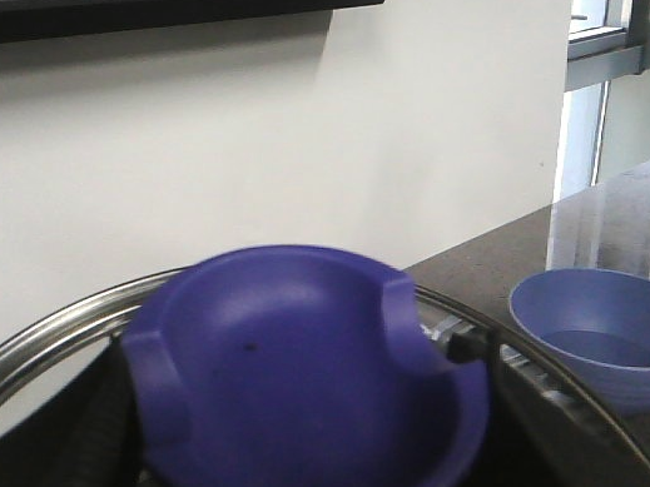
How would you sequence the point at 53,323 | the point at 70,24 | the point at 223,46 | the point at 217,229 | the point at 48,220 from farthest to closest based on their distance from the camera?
the point at 217,229, the point at 223,46, the point at 48,220, the point at 70,24, the point at 53,323

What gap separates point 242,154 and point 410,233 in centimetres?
23.8

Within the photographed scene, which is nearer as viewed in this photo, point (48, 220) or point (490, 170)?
point (48, 220)

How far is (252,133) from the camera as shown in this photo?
511 mm

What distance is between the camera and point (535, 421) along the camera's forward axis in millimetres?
93

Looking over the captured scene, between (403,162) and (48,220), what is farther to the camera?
(403,162)

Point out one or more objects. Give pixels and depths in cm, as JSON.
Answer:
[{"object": "steel-rimmed lid", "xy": [16, 354], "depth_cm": 15.9}, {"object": "blue knob", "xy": [304, 381], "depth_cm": 11.2}]

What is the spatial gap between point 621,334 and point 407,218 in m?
0.225

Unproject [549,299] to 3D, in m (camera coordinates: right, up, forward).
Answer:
(0.203, -0.050, 0.576)

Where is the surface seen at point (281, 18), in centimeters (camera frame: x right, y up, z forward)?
(-3.6, 18.5, 49.4)

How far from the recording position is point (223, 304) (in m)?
0.117

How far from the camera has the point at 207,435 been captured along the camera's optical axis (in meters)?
0.101

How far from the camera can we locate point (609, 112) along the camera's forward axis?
1494 millimetres

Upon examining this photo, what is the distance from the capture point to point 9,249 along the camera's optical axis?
1.387ft

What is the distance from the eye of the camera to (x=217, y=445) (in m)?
0.101

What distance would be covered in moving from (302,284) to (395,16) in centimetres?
49.4

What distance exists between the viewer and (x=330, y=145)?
0.566 meters

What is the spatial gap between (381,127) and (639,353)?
0.304 m
